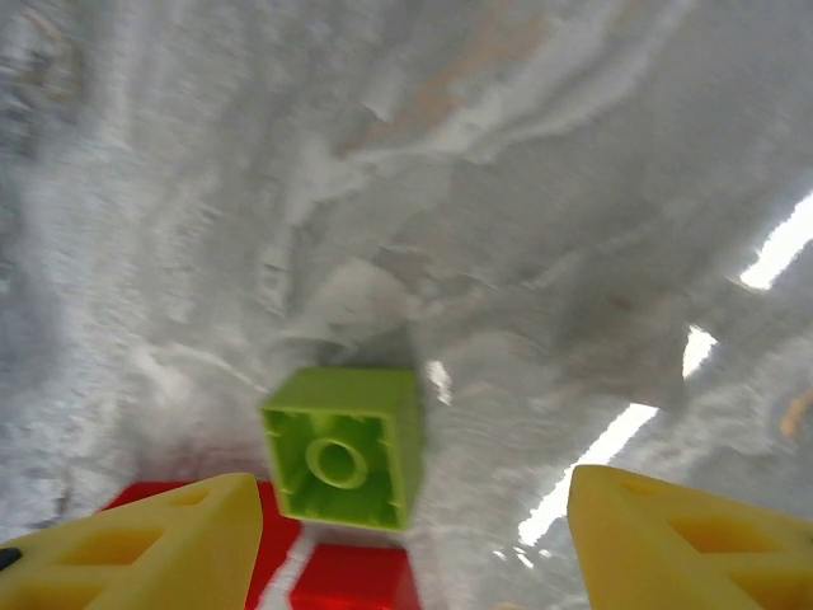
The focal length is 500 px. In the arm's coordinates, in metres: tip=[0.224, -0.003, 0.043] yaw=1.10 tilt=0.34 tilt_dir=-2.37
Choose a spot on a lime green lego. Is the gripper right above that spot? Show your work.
Lime green lego: at (343, 426)
Spot straight below the gripper: (455, 405)
Error right in the image ≈ -0.021 m
Error up in the image ≈ 0.002 m
Image right, in the arm's axes = (cos(yaw), sin(yaw)) = (cos(1.10), sin(1.10)) = (0.454, 0.891)
Image up, in the arm's axes = (-sin(yaw), cos(yaw)) = (-0.891, 0.454)
Move = error right * image right + error up * image up = -0.021 * (0.454, 0.891) + 0.002 * (-0.891, 0.454) = (-0.011, -0.018) m
New position = tip + move = (0.224, -0.003) + (-0.011, -0.018) = (0.213, -0.021) m
Distance to move = sqrt((-0.011)^2 + (-0.018)^2) = 0.021 m
Lined up (within 0.02 m)? 0.021 >= 0.02, so no
